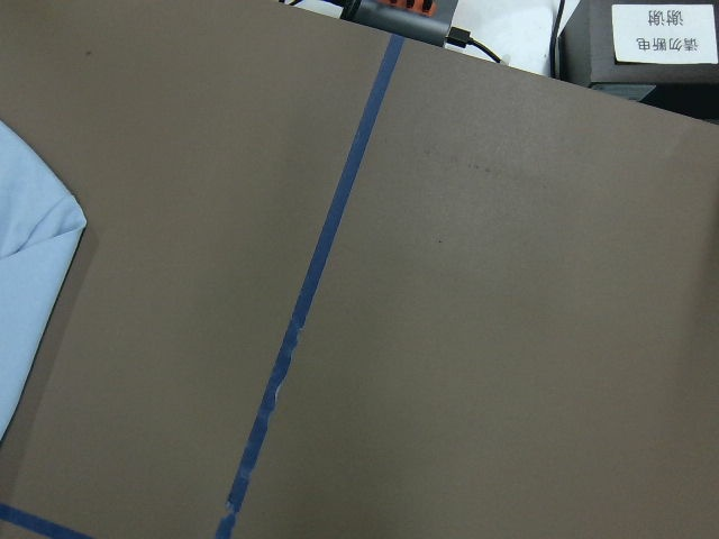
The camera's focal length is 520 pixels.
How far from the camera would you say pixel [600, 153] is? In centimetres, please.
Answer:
From the viewpoint of this photo, pixel [600, 153] is 36.6 cm away.
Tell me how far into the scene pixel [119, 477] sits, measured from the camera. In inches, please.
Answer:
Pixel [119, 477] sits 13.7 in from the camera.
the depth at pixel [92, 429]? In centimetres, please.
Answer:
From the lens, pixel [92, 429] is about 35.3 cm away.
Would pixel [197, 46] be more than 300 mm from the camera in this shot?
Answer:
Yes.
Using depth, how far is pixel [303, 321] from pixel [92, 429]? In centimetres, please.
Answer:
A straight line from pixel [303, 321] to pixel [92, 429] would be 16.1 cm long.
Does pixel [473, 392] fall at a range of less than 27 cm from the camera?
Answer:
No.
